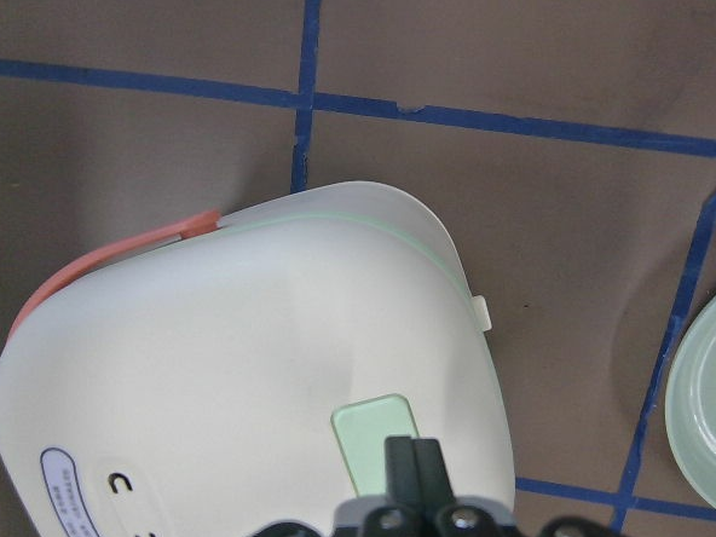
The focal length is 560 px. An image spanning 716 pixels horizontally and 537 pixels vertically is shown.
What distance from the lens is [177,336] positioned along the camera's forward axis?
18.1cm

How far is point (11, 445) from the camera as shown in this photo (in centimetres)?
19.9

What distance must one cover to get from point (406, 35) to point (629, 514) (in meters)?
0.35

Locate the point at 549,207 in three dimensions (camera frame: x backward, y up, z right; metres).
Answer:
(-0.332, 0.037, 0.115)

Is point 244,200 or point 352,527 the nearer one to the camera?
point 352,527

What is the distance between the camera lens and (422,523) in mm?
115

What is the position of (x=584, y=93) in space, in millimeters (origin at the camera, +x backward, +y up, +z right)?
(-311, 99, 128)

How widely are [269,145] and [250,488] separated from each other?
216 mm

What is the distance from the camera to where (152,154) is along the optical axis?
0.36 m

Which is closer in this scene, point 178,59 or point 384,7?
point 384,7

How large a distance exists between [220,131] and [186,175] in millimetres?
37

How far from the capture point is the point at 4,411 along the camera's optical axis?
0.642ft

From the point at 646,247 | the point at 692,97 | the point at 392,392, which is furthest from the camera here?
the point at 646,247

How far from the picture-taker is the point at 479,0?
305mm

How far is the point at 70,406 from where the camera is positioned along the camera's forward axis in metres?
0.19

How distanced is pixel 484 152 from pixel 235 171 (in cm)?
15.3

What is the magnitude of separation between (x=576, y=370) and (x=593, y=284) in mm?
59

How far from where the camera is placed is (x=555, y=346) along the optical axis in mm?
356

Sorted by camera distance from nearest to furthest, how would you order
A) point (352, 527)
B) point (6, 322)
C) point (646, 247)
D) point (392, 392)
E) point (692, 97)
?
1. point (352, 527)
2. point (392, 392)
3. point (692, 97)
4. point (646, 247)
5. point (6, 322)

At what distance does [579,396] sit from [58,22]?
0.40 metres

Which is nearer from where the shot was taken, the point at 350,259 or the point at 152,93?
the point at 350,259

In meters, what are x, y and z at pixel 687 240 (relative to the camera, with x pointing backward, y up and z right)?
(-0.326, 0.017, 0.196)

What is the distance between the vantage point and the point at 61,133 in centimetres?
36.1
